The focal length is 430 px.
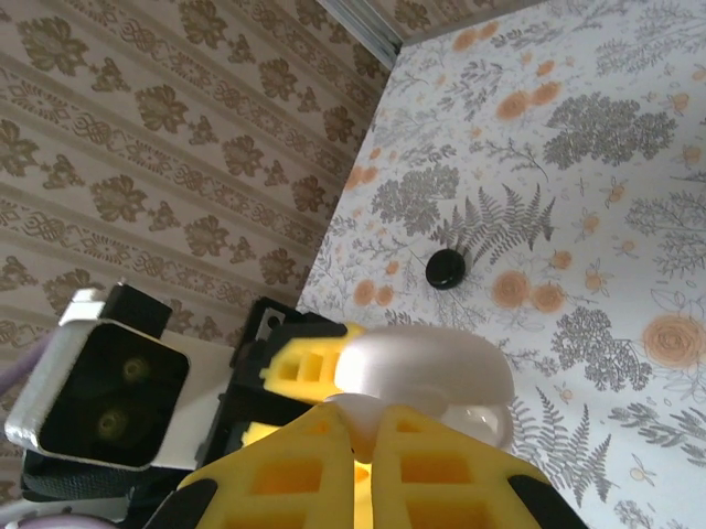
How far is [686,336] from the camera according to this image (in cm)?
32.4

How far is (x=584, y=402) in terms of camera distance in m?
0.358

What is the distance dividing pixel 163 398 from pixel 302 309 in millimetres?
542

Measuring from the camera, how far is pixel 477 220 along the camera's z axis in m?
0.507

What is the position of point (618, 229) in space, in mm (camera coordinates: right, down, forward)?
(238, -31, 387)

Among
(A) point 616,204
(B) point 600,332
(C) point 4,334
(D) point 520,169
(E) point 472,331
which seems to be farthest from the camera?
(C) point 4,334

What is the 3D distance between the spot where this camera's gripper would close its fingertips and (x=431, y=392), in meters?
0.020

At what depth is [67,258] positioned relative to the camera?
57.0 cm

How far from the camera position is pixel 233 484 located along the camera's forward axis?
62 millimetres

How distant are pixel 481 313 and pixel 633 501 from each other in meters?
0.203

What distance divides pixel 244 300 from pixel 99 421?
61.1 centimetres

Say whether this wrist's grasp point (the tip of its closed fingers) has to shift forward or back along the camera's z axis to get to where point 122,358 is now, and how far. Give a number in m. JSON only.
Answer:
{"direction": "forward", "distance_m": 0.050}

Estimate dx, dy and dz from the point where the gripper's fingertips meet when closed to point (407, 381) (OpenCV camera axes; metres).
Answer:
(0.011, -0.008, 0.009)

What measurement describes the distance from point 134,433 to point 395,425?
0.348 feet

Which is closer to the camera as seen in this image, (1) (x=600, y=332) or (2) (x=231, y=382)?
(2) (x=231, y=382)

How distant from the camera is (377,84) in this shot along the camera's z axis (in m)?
0.833

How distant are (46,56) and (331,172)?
0.442 metres

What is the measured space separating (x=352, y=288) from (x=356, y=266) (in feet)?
0.113

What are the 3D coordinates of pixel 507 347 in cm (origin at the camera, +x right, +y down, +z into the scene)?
(15.0, 8.2, 42.3)

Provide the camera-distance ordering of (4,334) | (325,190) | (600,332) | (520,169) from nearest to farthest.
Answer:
(600,332) → (520,169) → (4,334) → (325,190)

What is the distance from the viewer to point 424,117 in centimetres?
64.7

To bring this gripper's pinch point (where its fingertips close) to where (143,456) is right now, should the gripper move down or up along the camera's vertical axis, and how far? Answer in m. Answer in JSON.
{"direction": "down", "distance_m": 0.030}

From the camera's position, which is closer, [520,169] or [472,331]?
[472,331]

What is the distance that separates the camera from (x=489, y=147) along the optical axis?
1.751 ft

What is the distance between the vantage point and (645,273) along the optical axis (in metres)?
0.359

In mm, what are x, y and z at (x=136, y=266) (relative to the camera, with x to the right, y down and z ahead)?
(-320, 3, 623)

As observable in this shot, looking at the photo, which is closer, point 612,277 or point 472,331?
point 612,277
